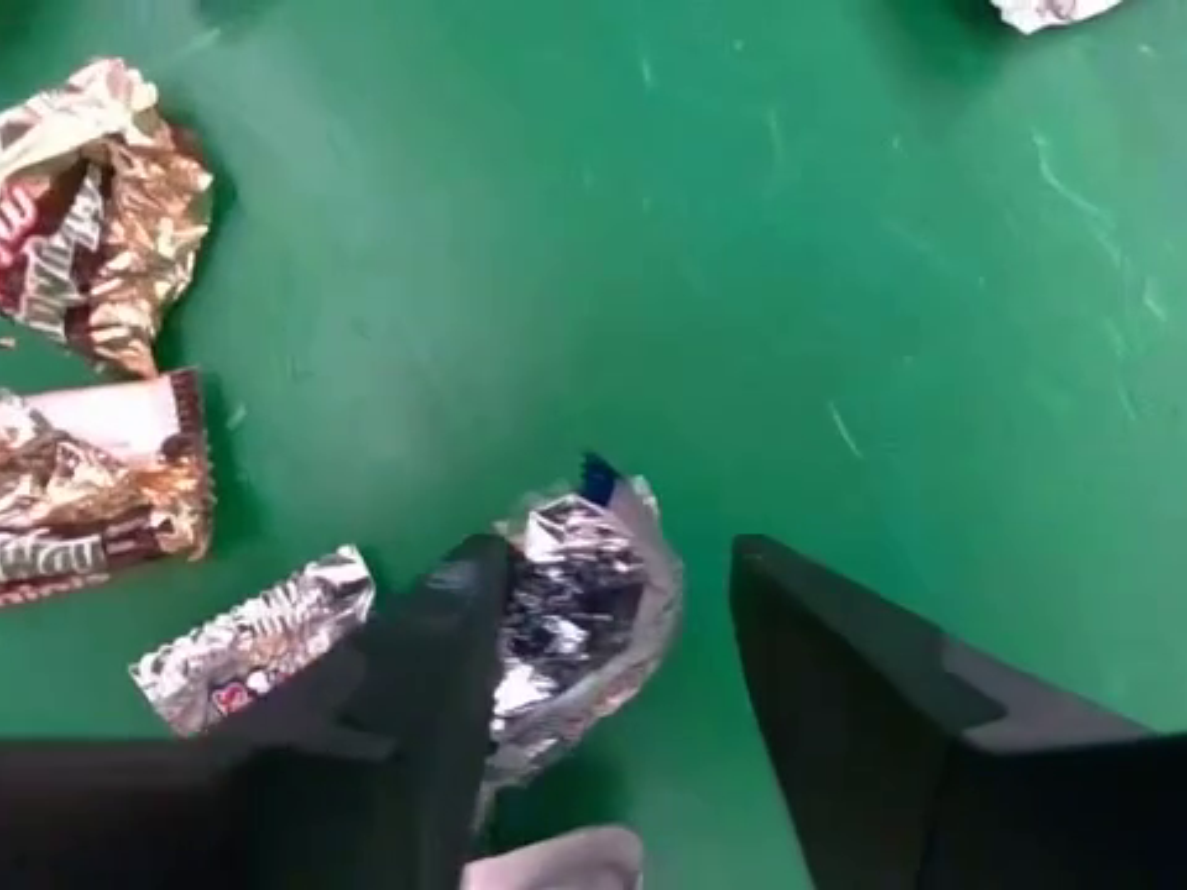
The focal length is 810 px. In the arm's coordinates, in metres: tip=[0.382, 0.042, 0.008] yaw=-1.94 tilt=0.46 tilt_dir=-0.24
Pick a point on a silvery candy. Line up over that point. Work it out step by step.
Silvery candy: pixel (579, 592)
Where the gripper would land: (639, 581)
Error right in the image: about -0.008 m
Error up in the image: about -0.001 m
Image right, in the arm's axes = (cos(yaw), sin(yaw)) = (cos(-1.94), sin(-1.94)) = (-0.361, -0.933)
Image up, in the arm's axes = (-sin(yaw), cos(yaw)) = (0.933, -0.361)
Move = error right * image right + error up * image up = -0.008 * (-0.361, -0.933) + (-0.001) * (0.933, -0.361) = (0.002, 0.008) m
Target = tip + move = (0.382, 0.042) + (0.002, 0.008) = (0.384, 0.050) m
Length of the move = sqrt(0.002^2 + 0.008^2) = 0.008 m
Lined up already (within 0.02 m)? 0.008 < 0.02, so yes
